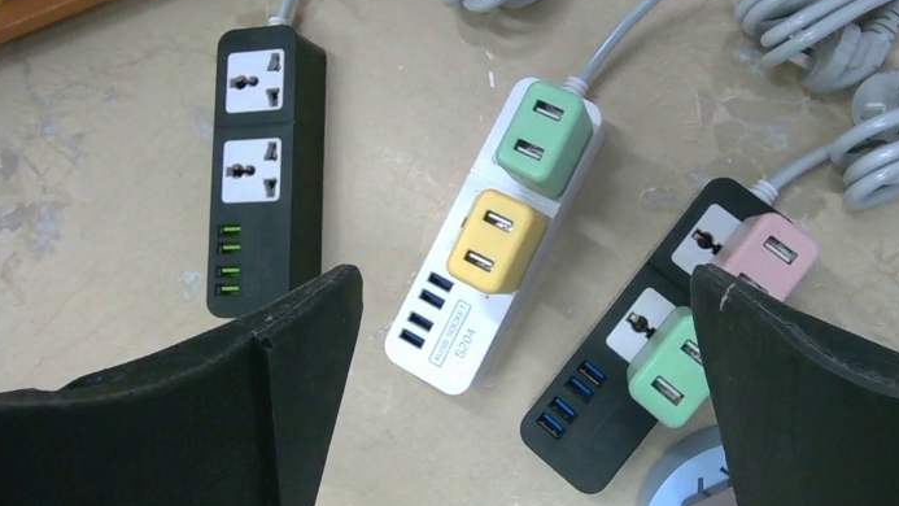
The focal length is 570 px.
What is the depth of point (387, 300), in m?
0.31
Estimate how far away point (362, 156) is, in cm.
32.3
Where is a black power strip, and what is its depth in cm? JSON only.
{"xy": [271, 73], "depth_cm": 30.3}
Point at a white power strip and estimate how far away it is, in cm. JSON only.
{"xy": [450, 319], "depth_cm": 27.5}
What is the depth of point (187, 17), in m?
0.35
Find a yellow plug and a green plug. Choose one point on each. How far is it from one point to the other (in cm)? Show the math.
Yellow plug: pixel (503, 227), depth ≈ 23.3 cm
Green plug: pixel (550, 130), depth ≈ 23.0 cm
Gap across the image ≈ 4.4 cm
Depth gap = 23.3 - 23.0 = 0.3 cm
Straight-line distance = sqrt(gap across the image^2 + depth gap^2) = sqrt(4.4^2 + 0.3^2) = 4.4 cm
